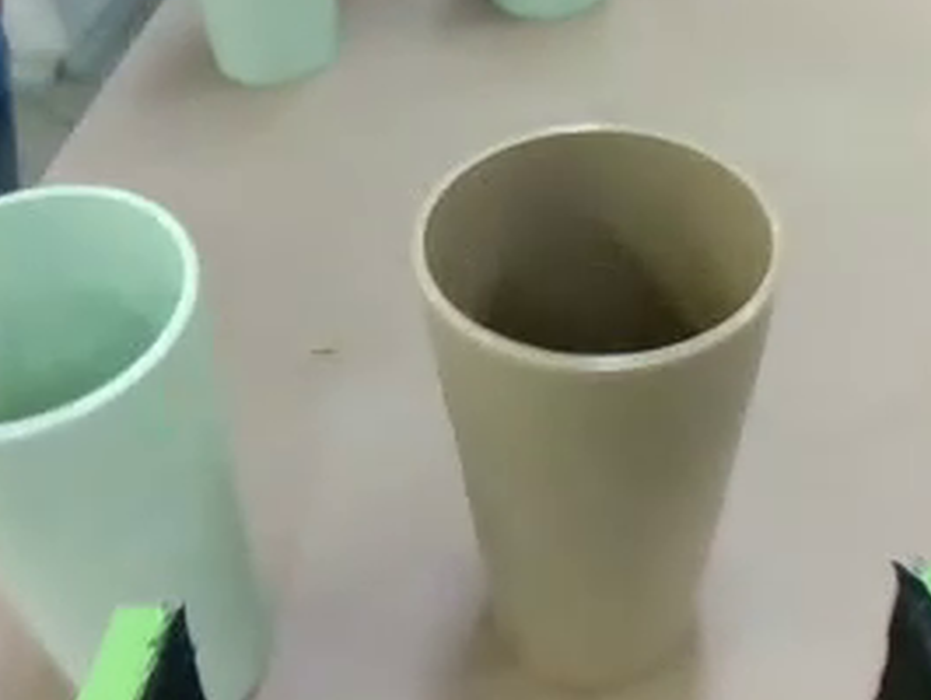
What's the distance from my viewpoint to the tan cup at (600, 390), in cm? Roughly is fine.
About 27 centimeters from the camera.
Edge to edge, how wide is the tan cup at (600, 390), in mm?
My estimate is 71 millimeters.
